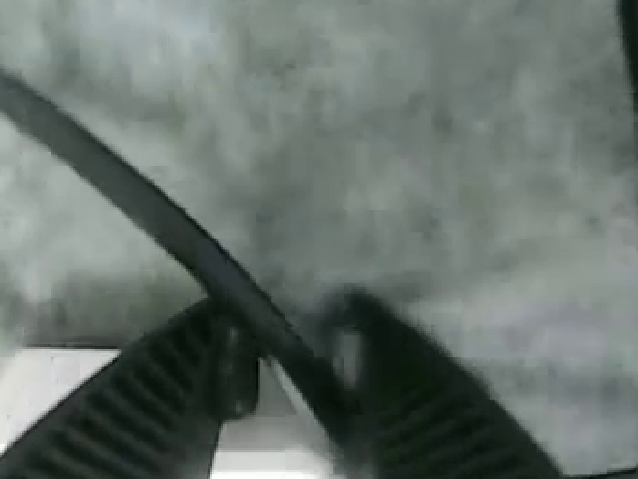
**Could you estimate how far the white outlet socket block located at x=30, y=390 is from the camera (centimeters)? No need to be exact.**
Depth: 12 cm.

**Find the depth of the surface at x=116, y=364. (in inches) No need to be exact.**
That's 4 in.

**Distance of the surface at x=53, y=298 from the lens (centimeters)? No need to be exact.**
Roughly 13 cm.

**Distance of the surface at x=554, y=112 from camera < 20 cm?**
yes

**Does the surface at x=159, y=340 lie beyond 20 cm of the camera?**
no

